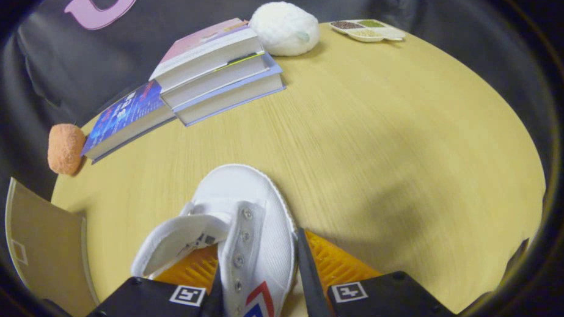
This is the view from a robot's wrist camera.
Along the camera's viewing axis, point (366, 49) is 12.7 in out.
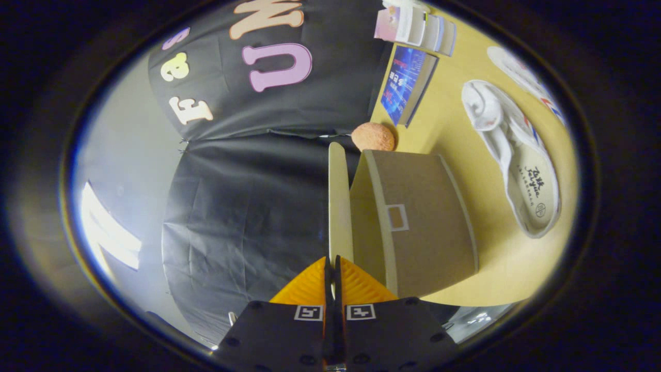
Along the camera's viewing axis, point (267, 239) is 26.7 in out.
